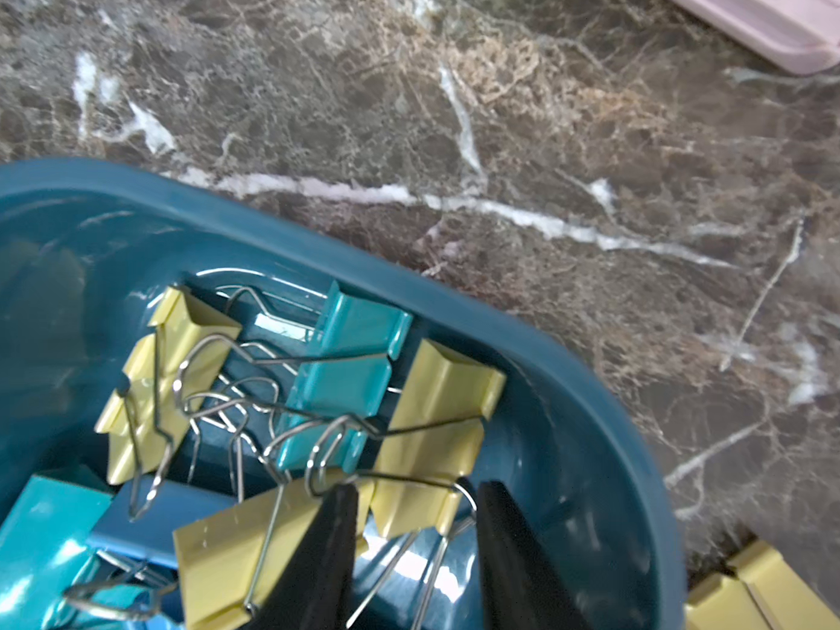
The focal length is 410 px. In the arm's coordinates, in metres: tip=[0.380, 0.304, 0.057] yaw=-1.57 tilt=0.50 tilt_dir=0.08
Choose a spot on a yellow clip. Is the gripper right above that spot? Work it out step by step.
Yellow clip: at (453, 387)
Where the gripper would land: (416, 467)
Offset right in the image ≈ 0.010 m
Offset up in the image ≈ 0.022 m
Image right, in the arm's axes = (cos(yaw), sin(yaw)) = (cos(-1.57), sin(-1.57)) = (0.001, -1.000)
Image up, in the arm's axes = (-sin(yaw), cos(yaw)) = (1.000, 0.001)
Move = offset right * image right + offset up * image up = 0.010 * (0.001, -1.000) + 0.022 * (1.000, 0.001) = (0.022, -0.010) m
New position = tip + move = (0.380, 0.304) + (0.022, -0.010) = (0.402, 0.294) m
Distance to move = sqrt(0.022^2 + (-0.010)^2) = 0.024 m
Lined up (within 0.02 m)? 0.024 >= 0.02, so no
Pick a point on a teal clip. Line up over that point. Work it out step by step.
Teal clip: at (38, 558)
Where the gripper would land: (416, 467)
Offset right in the image ≈ -0.108 m
Offset up in the image ≈ -0.024 m
Image right, in the arm's axes = (cos(yaw), sin(yaw)) = (cos(-1.57), sin(-1.57)) = (0.001, -1.000)
Image up, in the arm's axes = (-sin(yaw), cos(yaw)) = (1.000, 0.001)
Move = offset right * image right + offset up * image up = -0.108 * (0.001, -1.000) + (-0.024) * (1.000, 0.001) = (-0.024, 0.108) m
New position = tip + move = (0.380, 0.304) + (-0.024, 0.108) = (0.356, 0.412) m
Distance to move = sqrt((-0.024)^2 + 0.108^2) = 0.111 m
Lined up already (within 0.02 m)? 0.111 >= 0.02, so no
